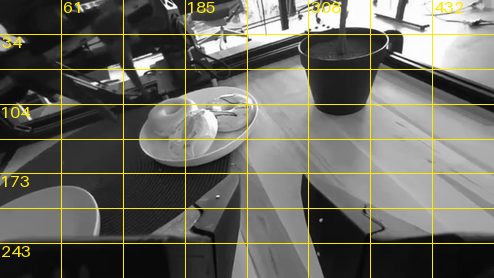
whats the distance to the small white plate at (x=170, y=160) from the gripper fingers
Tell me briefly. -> Around 25.8 cm, I'd say.
